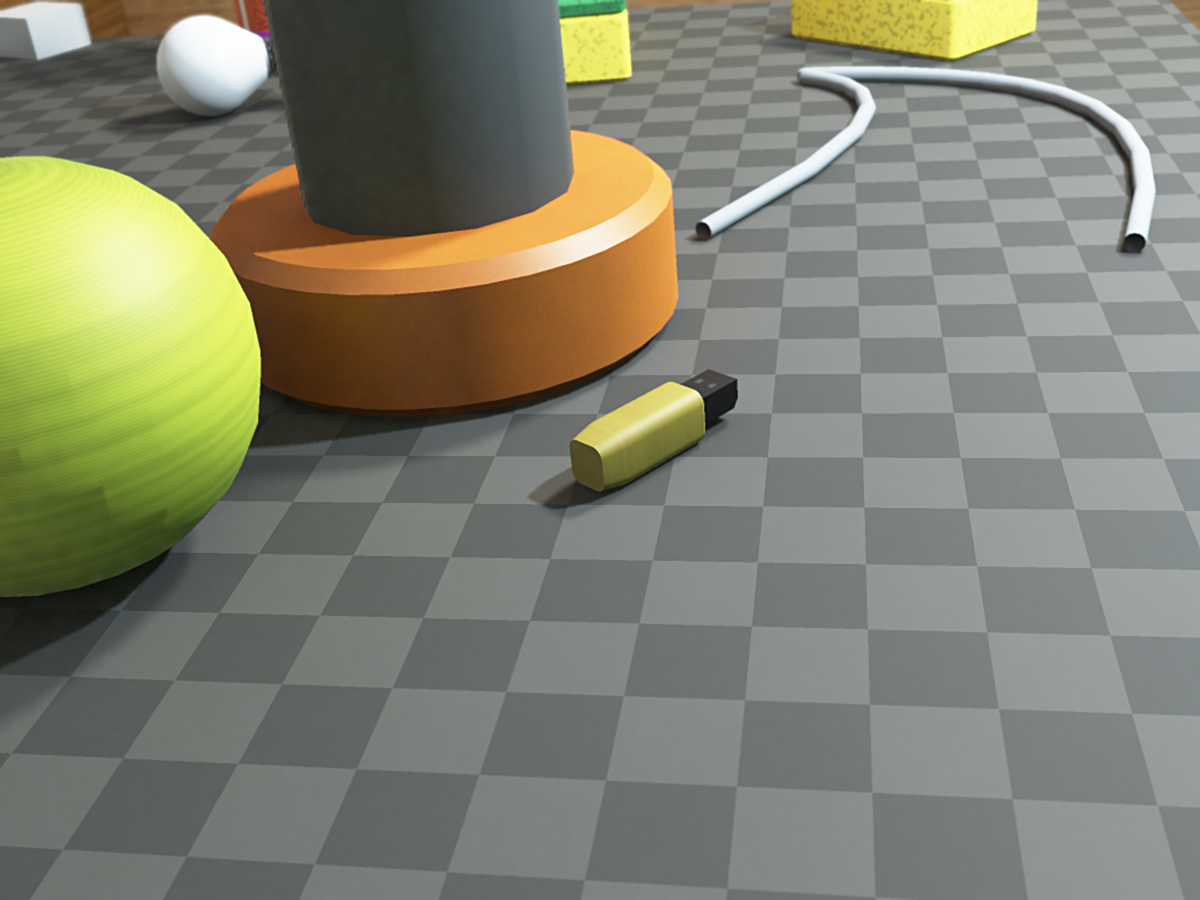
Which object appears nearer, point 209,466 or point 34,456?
point 34,456

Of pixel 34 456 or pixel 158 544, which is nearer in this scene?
pixel 34 456

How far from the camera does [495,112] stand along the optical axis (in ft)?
0.962

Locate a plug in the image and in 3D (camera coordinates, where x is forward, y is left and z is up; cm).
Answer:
(650, 430), at (26.5, -1.0, 0.4)

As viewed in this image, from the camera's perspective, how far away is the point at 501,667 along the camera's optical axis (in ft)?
0.722

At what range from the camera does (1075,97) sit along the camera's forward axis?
45.6 cm

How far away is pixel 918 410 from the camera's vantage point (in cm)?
28.4

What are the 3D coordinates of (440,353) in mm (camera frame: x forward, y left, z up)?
(289, 34, 21)

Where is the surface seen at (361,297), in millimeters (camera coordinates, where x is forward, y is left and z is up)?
(284, 50, 32)

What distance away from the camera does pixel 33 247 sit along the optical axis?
213mm

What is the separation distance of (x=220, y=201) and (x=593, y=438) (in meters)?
0.240

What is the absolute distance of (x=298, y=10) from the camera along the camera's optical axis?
284mm

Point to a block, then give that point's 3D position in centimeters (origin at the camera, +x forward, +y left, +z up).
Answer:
(42, 30), at (68.0, 27.9, 21.0)

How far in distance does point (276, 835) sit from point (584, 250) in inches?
5.77

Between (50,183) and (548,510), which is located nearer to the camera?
(50,183)

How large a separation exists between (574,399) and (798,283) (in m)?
0.080

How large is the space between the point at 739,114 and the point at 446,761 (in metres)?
0.341

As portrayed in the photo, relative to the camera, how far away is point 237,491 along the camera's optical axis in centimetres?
27.8

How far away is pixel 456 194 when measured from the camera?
0.297m
